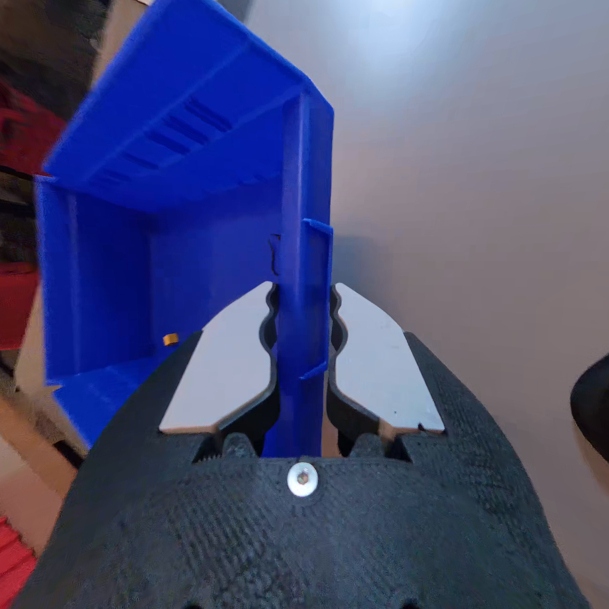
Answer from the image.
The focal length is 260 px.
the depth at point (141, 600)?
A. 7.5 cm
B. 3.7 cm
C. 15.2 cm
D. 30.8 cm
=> B
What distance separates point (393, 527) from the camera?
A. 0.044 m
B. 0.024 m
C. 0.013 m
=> A
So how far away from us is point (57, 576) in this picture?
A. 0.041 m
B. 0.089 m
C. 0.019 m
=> A
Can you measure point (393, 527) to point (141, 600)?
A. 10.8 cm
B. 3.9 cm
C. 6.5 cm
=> B
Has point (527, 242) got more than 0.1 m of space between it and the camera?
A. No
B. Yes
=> B
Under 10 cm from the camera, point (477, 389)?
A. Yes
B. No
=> B
